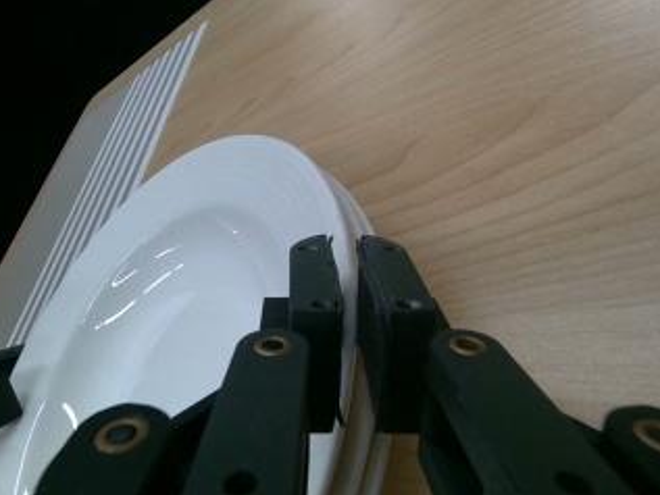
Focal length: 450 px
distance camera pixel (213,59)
422mm
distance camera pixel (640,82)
151mm
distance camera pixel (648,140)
140mm
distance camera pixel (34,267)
468mm
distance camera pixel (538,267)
142mm
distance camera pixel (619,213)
135mm
